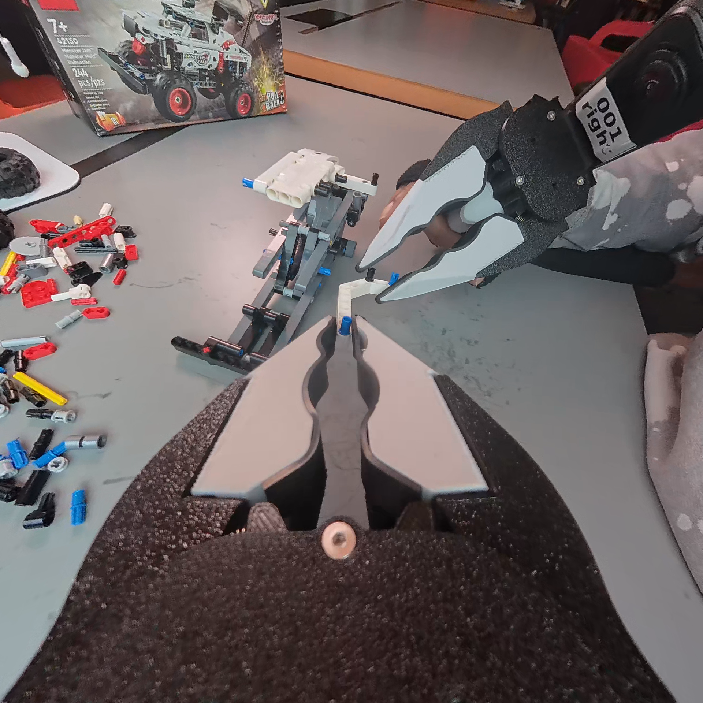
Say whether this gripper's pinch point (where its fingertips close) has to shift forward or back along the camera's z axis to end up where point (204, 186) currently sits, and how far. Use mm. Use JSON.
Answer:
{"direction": "forward", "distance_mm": 178}

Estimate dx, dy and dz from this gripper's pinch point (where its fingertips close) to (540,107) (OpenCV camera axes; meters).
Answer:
(0.116, -0.135, 0.028)

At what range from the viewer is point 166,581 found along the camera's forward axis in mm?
47

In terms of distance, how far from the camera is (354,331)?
5.06 inches

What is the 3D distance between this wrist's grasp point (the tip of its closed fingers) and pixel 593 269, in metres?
0.298

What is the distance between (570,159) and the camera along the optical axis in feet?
0.613

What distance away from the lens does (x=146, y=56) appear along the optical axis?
1.112 feet

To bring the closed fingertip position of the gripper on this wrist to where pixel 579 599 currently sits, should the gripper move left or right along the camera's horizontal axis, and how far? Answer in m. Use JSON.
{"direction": "right", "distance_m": 0.037}

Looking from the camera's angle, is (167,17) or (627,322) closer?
(627,322)

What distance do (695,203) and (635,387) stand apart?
0.575ft

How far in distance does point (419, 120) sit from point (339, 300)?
53.0cm

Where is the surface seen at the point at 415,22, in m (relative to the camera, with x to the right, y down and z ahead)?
(0.196, -1.015, 0.909)

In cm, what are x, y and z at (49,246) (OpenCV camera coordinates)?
(-25.2, -8.7, 24.6)

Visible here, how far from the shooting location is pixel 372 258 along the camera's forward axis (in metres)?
0.183

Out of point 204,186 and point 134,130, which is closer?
point 204,186

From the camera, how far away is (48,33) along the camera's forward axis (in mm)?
292

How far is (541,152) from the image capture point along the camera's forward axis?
0.603 feet

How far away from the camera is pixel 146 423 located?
0.584 feet

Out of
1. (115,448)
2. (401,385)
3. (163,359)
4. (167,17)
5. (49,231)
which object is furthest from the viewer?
(167,17)

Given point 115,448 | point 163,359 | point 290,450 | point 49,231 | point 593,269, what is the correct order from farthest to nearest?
point 593,269 → point 49,231 → point 163,359 → point 115,448 → point 290,450

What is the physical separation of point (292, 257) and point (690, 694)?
319 millimetres

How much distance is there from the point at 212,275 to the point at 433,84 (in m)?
0.577

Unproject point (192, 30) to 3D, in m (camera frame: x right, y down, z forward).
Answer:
(-0.187, -0.377, 0.347)

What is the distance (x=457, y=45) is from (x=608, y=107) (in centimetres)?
91.0

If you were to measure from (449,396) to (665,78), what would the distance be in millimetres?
173

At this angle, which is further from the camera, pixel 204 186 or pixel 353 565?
pixel 204 186

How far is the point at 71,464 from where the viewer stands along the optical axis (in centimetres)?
16.2
